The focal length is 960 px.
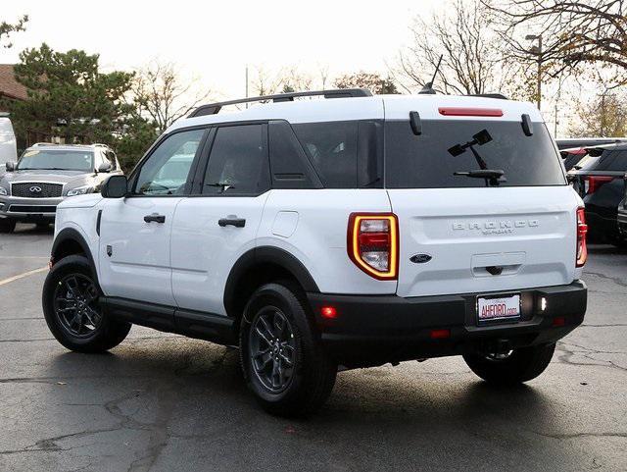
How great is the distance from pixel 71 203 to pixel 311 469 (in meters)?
3.88

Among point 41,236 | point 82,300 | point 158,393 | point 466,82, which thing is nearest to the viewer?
point 158,393

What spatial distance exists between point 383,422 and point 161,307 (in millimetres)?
1852

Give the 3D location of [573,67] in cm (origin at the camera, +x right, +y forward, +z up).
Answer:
(737, 2734, 477)

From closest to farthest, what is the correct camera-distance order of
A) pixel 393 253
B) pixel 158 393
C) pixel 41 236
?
pixel 393 253 < pixel 158 393 < pixel 41 236

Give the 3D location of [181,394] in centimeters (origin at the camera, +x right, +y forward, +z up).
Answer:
(-86, 628, -103)

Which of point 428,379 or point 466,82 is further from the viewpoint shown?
point 466,82

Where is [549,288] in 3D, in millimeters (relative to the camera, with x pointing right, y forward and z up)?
(1372, 5617, -302)

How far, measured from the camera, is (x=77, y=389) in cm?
642

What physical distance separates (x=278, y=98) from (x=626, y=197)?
881cm

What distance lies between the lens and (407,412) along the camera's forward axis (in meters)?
5.82

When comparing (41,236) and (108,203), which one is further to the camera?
(41,236)

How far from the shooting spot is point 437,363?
7.22 meters

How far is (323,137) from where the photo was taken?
5.55 meters

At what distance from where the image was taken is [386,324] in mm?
5082

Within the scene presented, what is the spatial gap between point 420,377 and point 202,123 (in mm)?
2332

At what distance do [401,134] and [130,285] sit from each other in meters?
2.56

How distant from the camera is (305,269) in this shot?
532 cm

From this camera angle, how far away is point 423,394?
627cm

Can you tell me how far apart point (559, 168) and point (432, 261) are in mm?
1259

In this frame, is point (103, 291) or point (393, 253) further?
point (103, 291)

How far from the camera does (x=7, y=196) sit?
19578 millimetres

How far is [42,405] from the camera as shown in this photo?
5957mm
